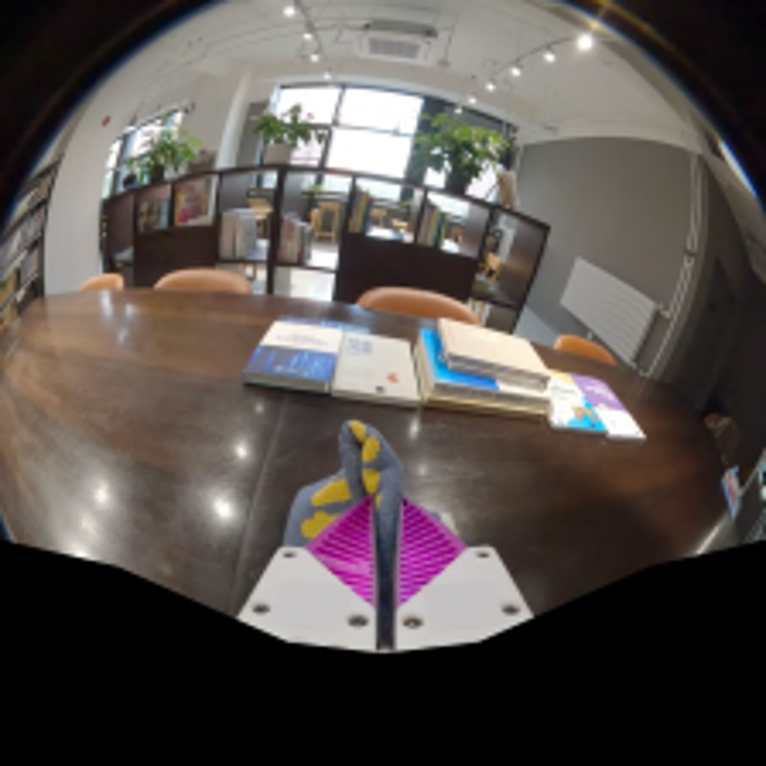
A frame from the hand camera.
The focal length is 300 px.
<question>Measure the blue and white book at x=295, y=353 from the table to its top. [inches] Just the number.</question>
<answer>1.3</answer>
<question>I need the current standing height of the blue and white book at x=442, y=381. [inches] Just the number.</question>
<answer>2.1</answer>
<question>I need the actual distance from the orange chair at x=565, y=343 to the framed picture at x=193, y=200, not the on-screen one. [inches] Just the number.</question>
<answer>84.2</answer>
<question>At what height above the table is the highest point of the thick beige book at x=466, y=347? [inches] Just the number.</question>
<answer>3.5</answer>
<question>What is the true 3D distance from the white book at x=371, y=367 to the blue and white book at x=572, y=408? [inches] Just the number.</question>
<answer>18.7</answer>
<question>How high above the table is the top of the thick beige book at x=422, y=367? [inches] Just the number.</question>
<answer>1.5</answer>
